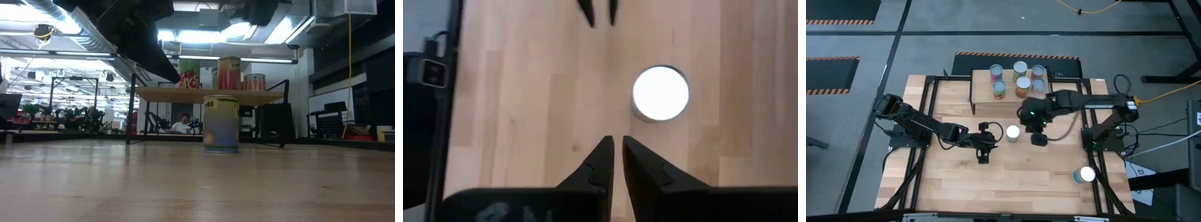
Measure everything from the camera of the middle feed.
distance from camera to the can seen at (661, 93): 23.1 cm
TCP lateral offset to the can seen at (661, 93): 6.0 cm right
